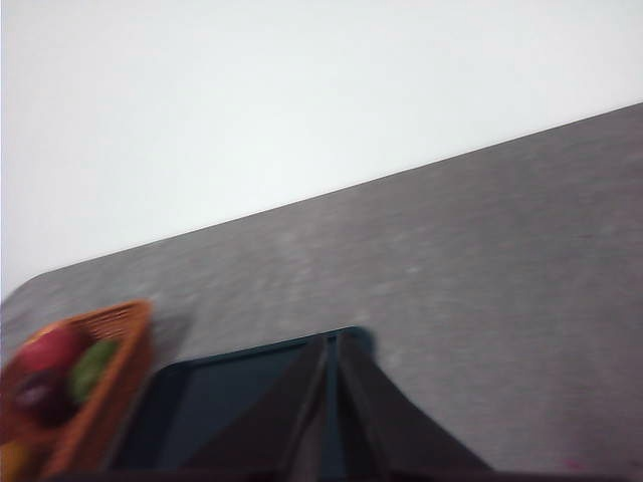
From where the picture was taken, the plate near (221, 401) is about 46.1 cm away.
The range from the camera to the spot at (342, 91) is 70.1 cm.
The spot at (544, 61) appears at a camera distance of 64.8 cm.
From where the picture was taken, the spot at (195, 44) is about 69.1 cm away.
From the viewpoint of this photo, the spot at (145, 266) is 80.7 cm away.
